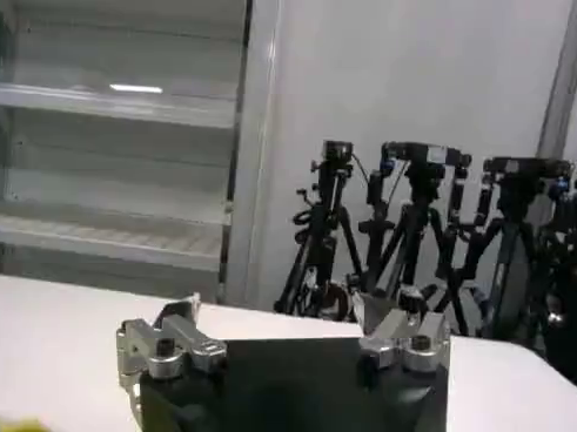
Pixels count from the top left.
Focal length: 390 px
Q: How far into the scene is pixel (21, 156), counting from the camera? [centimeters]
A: 134.1 centimeters
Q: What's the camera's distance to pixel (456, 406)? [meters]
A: 0.379 meters
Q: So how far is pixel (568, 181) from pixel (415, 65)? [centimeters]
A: 71.8 centimeters
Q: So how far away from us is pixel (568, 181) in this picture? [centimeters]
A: 97.3 centimeters
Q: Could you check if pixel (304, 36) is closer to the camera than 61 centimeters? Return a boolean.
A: false
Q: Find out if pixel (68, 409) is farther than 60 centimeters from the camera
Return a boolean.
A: false
